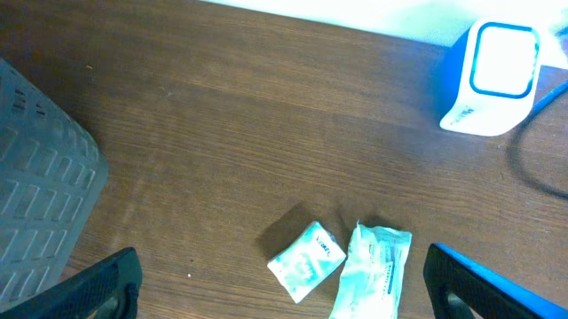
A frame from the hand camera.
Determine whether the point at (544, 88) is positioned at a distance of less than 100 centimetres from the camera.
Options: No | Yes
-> Yes
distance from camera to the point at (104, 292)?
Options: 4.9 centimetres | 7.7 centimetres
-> 7.7 centimetres
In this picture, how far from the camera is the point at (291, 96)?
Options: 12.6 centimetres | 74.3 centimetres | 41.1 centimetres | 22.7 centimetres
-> 41.1 centimetres
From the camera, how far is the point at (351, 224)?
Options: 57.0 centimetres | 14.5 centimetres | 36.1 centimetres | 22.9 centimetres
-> 36.1 centimetres
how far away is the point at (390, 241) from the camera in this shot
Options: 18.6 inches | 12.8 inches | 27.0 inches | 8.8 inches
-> 12.8 inches
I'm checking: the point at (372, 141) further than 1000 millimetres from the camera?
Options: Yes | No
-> No
